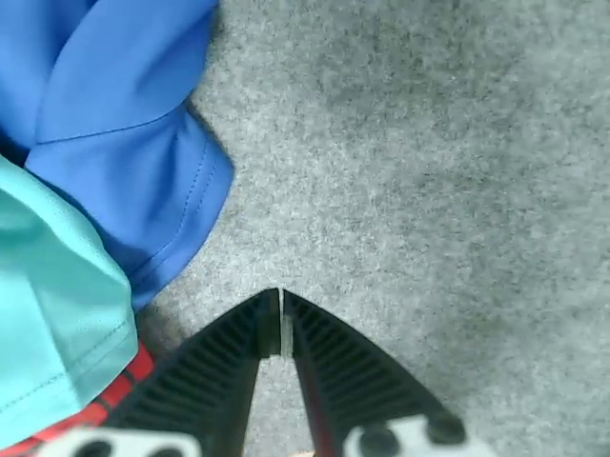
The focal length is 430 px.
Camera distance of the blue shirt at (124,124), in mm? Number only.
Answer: 153
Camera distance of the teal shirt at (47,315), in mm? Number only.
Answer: 161
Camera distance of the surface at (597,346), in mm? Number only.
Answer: 238
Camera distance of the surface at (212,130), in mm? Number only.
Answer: 192
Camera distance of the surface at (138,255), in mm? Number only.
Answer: 194
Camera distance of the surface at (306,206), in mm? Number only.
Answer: 206
